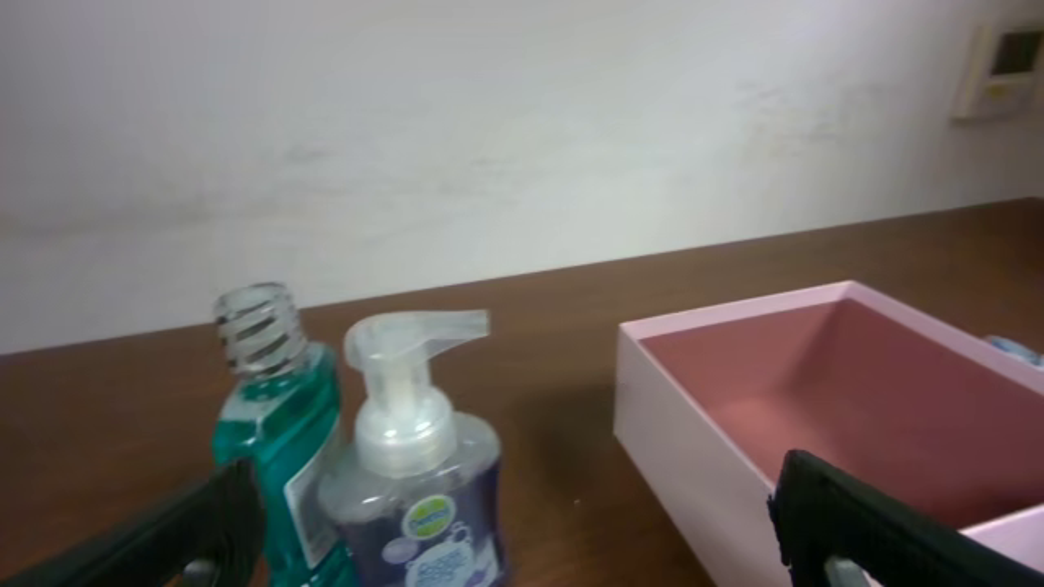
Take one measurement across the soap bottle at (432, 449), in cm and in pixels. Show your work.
True size: about 6.8 cm
Edge pixels: (344, 454), (497, 447)
Size in pixels = sqrt((497 - 344)^2 + (454 - 447)^2) = 153 px
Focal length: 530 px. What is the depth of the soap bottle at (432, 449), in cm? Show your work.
Depth = focal length * true size / size in pixels = 530 * 6.8 / 153 = 23.6 cm
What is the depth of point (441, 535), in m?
0.234
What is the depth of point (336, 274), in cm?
60.2
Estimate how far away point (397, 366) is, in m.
0.206
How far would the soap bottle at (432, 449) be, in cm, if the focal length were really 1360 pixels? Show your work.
Depth = focal length * true size / size in pixels = 1360 * 6.8 / 153 = 60.4 cm
